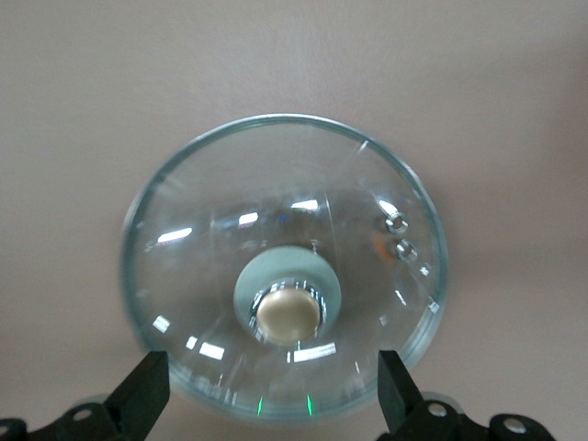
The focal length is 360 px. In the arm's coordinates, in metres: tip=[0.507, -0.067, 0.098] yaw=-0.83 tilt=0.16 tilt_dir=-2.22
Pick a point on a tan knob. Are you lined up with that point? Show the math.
Tan knob: pixel (288, 312)
Going straight down, the gripper lands at: (276, 314)
Offset right in the image ≈ 0.007 m
Offset up in the image ≈ 0.000 m
Image right, in the arm's axes = (cos(yaw), sin(yaw)) = (cos(-0.83), sin(-0.83)) = (0.675, -0.738)
Image up, in the arm's axes = (-sin(yaw), cos(yaw)) = (0.738, 0.675)
Move = offset right × image right + offset up × image up = 0.007 × (0.675, -0.738) + 0.000 × (0.738, 0.675) = (0.005, -0.005) m
New position = tip + move = (0.507, -0.067) + (0.005, -0.005) = (0.512, -0.072) m
Distance to move = √(0.005² + (-0.005)²) = 0.007 m
Lined up (within 0.02 m)? 0.007 < 0.02, so yes
